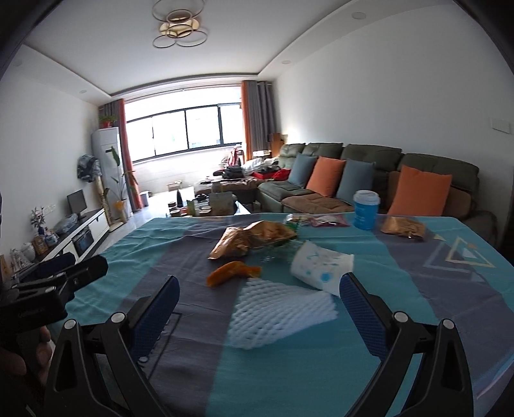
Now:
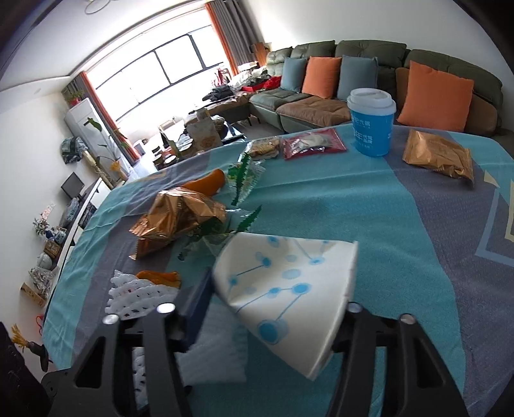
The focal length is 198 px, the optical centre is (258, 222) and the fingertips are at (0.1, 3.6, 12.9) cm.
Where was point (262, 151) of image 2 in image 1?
[299, 220]
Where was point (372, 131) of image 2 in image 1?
[365, 214]
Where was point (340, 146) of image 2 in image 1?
[345, 223]
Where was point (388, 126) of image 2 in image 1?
[374, 212]
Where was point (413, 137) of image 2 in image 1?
[389, 219]
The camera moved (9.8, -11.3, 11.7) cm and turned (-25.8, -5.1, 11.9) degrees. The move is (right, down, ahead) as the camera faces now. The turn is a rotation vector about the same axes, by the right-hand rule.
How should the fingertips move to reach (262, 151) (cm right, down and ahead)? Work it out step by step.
In image 1: (299, 220)
Lens distortion: small
With the camera's turn undone = (299, 220) rotated by (25.8, 5.1, -11.9) degrees = (313, 111)
Parallax in x = 313 - 262 = 51 px
Pixels from centre = 313 - 258 = 55 px
Depth = (focal length × move right - pixels from centre × move ahead) / parallax = (198 × 9.8 - 55 × 11.7) / 51 = (1940.4 - 643.5) / 51 = 1296.9 / 51 = 25.4 cm
Right of the camera ≈ 0.6 cm
Down from the camera ≈ -9.5 cm
From the fingertips = (right, down, depth) - fingertips = (0.6, -9.5, 25.4) - (0.1, 3.6, 12.9) = (0.5, -13.1, 12.5) cm
Between the fingers? no
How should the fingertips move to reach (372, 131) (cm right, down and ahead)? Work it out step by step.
In image 1: (365, 214)
Lens distortion: too large to triangulate
Depth ≈ 17.3 cm
Right of the camera ≈ 12.4 cm
Down from the camera ≈ -9.9 cm
From the fingertips = (right, down, depth) - fingertips = (12.4, -9.9, 17.3) - (0.1, 3.6, 12.9) = (12.3, -13.5, 4.4) cm
Between the fingers? no
